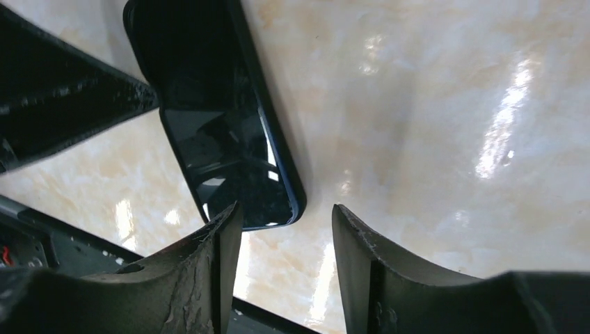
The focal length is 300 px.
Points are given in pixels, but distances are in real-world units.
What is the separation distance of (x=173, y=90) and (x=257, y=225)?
9.8 centimetres

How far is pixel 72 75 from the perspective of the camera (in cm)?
14.4

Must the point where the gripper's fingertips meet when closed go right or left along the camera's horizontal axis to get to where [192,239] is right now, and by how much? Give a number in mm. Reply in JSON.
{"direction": "left", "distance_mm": 29}

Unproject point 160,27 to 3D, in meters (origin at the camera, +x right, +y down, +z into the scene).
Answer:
(-0.076, -0.080, 0.168)

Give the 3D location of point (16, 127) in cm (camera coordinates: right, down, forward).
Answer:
(-12.1, -1.8, 12.9)

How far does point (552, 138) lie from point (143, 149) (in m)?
0.244

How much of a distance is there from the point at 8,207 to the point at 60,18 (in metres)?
0.244

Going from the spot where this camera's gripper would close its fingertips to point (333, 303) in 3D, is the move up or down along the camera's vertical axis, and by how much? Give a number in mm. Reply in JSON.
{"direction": "down", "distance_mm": 73}

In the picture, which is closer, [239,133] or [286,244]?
[239,133]

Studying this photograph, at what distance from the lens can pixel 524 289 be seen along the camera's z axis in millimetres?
33

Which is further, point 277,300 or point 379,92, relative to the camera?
point 277,300

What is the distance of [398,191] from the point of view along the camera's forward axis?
164 millimetres

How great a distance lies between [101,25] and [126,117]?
78 millimetres

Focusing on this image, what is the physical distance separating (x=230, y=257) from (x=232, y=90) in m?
0.092

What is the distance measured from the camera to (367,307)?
79mm

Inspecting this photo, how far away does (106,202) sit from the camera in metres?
0.264

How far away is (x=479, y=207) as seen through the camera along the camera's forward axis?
0.496 feet

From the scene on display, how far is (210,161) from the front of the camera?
0.190 m

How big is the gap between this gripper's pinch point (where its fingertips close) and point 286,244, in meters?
0.065

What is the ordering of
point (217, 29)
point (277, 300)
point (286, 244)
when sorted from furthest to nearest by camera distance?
point (277, 300), point (286, 244), point (217, 29)

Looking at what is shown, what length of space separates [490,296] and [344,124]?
131 mm

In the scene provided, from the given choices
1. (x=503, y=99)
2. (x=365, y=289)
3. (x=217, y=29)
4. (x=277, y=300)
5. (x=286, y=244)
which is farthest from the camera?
(x=277, y=300)

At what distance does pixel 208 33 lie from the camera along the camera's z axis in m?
0.159

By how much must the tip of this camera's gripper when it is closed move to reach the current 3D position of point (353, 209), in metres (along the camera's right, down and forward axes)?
(0.038, 0.003, 0.029)

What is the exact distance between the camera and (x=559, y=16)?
0.115 metres

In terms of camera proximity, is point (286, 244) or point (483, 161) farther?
point (286, 244)

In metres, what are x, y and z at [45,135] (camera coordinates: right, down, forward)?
(-0.115, -0.016, 0.137)
